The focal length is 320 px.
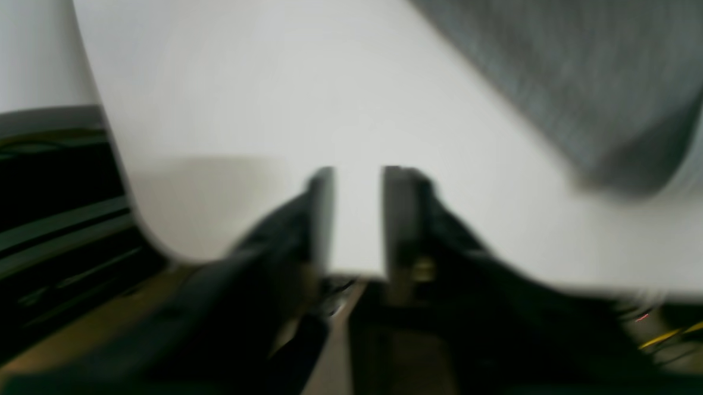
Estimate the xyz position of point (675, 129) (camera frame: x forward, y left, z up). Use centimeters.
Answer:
(13.5, -14.3, 3.0)

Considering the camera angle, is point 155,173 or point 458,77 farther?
point 155,173

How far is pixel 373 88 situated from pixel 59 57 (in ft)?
1.358

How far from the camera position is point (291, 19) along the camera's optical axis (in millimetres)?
191

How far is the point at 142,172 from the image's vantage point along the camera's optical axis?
0.269m

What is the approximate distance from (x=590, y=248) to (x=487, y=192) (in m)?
0.062

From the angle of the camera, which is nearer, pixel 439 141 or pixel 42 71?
pixel 439 141

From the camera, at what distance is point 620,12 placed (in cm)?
13.1

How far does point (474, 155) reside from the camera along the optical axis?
0.173m

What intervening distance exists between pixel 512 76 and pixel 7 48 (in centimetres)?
48.7

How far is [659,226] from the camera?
0.151 metres

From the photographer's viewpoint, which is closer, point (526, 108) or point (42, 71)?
point (526, 108)

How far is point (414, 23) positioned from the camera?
0.166m

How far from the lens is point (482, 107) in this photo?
165 mm

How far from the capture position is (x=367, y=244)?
0.706ft

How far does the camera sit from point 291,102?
0.207m

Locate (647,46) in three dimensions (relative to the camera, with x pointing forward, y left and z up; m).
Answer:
(0.130, -0.125, 0.064)

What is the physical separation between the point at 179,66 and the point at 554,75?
0.751ft

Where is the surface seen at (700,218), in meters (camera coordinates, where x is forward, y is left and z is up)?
(0.142, -0.165, -0.010)

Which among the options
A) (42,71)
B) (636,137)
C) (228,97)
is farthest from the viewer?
(42,71)

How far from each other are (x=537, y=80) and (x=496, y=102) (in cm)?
2.0

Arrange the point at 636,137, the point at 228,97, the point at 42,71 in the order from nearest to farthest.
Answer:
the point at 636,137
the point at 228,97
the point at 42,71

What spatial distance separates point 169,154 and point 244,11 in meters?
0.121
